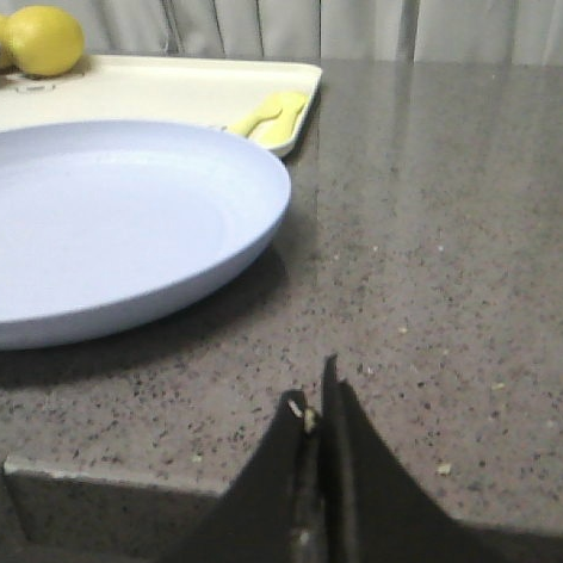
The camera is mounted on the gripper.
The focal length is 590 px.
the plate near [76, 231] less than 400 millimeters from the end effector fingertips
Yes

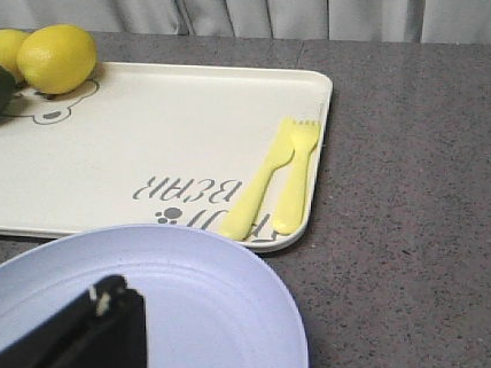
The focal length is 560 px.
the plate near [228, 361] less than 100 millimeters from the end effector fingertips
No

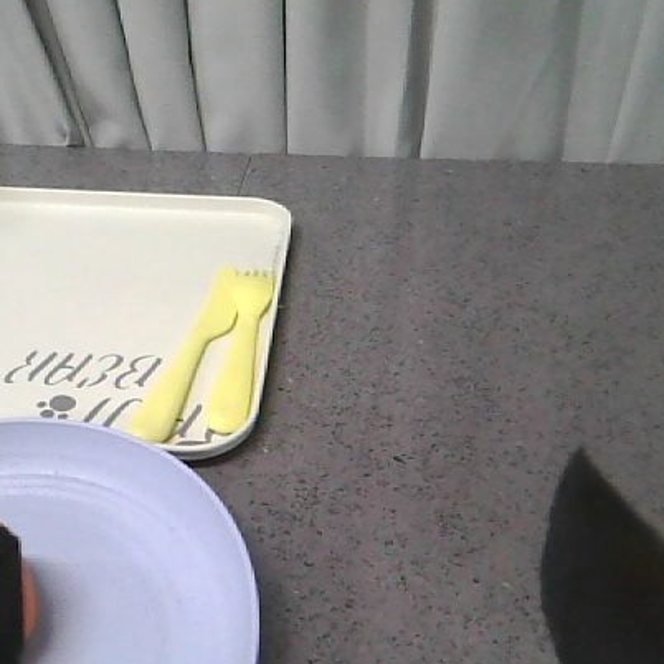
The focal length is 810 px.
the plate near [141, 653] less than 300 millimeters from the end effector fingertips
Yes

